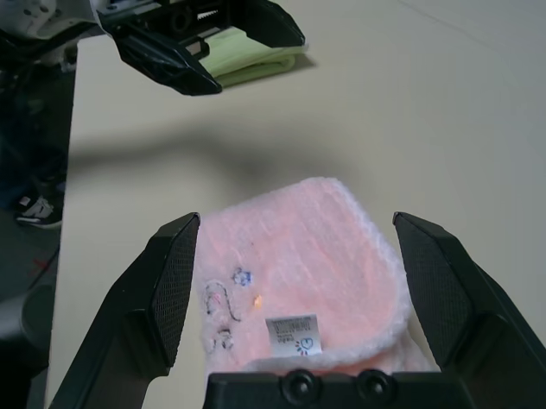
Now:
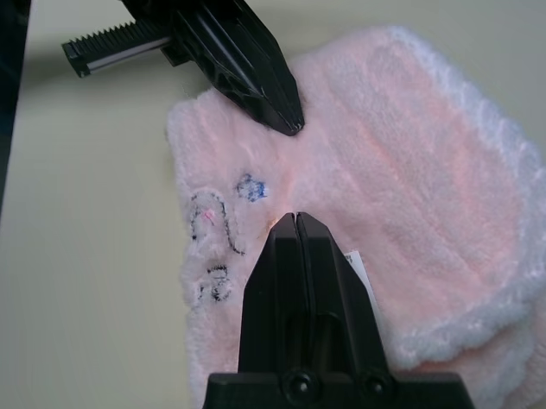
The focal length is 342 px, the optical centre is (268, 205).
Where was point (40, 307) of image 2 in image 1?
hidden
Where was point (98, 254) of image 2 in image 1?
hidden
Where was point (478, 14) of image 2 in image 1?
[394, 150]
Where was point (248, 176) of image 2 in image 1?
[239, 269]
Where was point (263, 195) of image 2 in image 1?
[250, 281]
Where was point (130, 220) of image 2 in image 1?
hidden
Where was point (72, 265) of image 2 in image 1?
hidden
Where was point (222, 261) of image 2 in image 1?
[227, 326]
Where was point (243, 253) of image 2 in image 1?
[239, 320]
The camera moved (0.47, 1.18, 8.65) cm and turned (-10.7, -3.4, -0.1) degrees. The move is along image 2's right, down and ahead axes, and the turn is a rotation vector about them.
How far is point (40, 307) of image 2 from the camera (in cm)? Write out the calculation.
Match in image 1: hidden, so can't triangulate
Depth by eye ≈ 18.4 cm
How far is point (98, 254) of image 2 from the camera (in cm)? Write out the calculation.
Match in image 1: hidden, so can't triangulate
Depth by eye ≈ 19.4 cm
